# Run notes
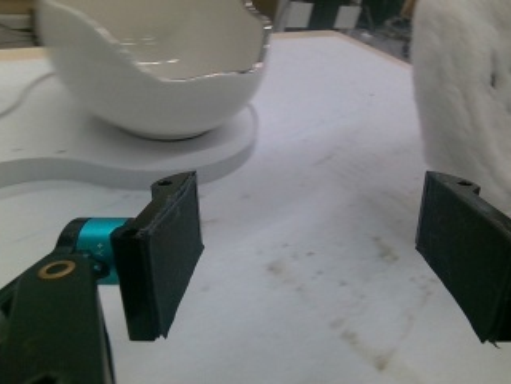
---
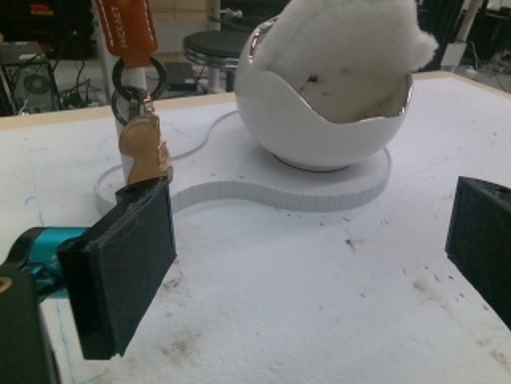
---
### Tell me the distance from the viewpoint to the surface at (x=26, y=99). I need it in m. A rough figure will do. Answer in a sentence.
In this image, the depth of the surface at (x=26, y=99) is roughly 1.41 m.

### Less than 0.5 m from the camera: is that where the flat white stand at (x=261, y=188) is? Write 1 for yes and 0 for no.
1

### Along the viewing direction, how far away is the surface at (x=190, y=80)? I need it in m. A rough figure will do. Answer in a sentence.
Measured from the camera, the surface at (x=190, y=80) is 2.18 m away.

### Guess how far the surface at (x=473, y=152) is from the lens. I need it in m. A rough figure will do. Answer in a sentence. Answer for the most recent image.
Looking through the camera, the surface at (x=473, y=152) is about 0.37 m away.

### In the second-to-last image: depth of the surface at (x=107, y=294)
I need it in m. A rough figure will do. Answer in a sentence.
The picture puts the surface at (x=107, y=294) at a depth of 0.16 m.

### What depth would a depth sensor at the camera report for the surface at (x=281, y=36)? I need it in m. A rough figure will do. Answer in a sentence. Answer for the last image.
The estimated depth of the surface at (x=281, y=36) from the camera is 0.22 m.

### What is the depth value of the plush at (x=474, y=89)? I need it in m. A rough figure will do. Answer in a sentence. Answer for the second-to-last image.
The distance from the camera to the plush at (x=474, y=89) is 0.18 m.

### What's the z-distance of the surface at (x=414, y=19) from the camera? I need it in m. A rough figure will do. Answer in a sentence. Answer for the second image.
Seen from the camera, the surface at (x=414, y=19) lies at a depth of 0.22 m.

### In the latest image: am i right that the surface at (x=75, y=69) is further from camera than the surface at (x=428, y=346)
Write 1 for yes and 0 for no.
1

